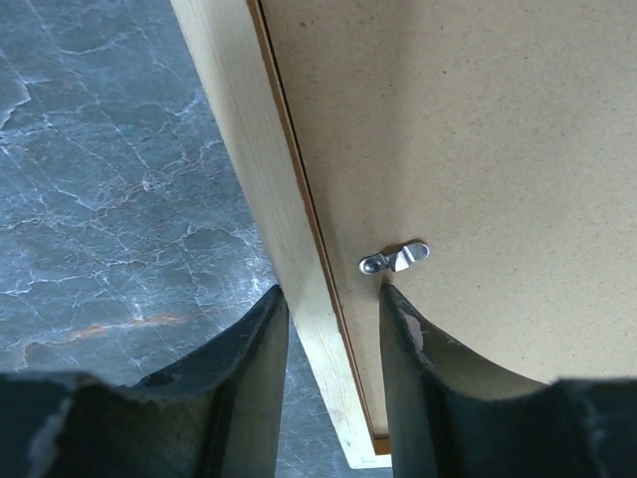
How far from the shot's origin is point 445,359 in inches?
3.20

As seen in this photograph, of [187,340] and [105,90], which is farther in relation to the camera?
[187,340]

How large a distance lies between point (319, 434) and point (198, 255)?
5.53 inches

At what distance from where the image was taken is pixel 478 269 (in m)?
0.140

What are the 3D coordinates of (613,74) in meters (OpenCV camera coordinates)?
(0.070, -0.039, 0.098)

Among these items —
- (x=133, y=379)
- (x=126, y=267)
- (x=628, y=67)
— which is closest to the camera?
(x=628, y=67)

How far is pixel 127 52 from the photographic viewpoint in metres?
0.110

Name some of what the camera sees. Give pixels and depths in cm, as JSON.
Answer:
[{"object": "metal turn clip", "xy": [394, 258], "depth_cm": 13.7}]

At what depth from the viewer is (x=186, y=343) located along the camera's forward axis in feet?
0.615

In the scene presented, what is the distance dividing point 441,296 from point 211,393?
0.105m

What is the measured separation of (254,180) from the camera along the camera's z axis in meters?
0.114

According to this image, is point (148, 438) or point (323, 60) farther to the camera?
point (323, 60)

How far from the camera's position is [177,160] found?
12.9 centimetres

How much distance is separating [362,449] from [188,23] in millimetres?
194

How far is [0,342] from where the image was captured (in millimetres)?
192

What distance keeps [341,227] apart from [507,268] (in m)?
0.058

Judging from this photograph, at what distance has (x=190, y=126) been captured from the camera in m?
0.122

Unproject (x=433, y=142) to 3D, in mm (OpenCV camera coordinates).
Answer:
(31, -25, 113)
